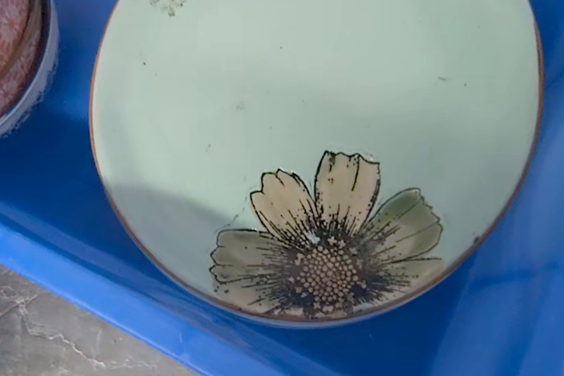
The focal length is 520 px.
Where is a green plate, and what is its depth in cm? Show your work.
Position in the image: (316, 47)
Opposite edges: (108, 22), (522, 175)
Size in the image = √((522 − 108)² + (175 − 22)²) = 441 px
Real size ≈ 19.6 cm
Depth = focal length × real size ÷ size in the image = 520 × 19.6 ÷ 441 = 23.1 cm
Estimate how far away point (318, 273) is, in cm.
22.6
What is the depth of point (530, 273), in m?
0.174
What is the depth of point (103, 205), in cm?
28.1
